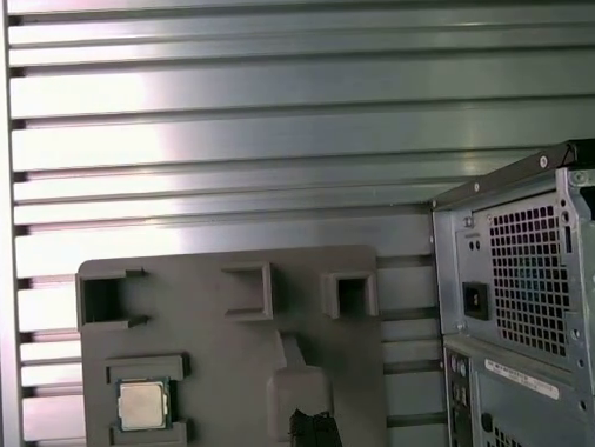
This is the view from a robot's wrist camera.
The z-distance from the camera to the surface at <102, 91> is 35.3 centimeters.
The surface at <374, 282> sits 30.6 centimeters from the camera.
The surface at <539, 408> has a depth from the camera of 21.8 centimeters.
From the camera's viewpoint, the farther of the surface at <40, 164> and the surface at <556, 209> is the surface at <40, 164>.
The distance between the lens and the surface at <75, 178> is 34.6 centimeters.
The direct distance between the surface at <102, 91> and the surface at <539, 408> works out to 35.0 centimeters.
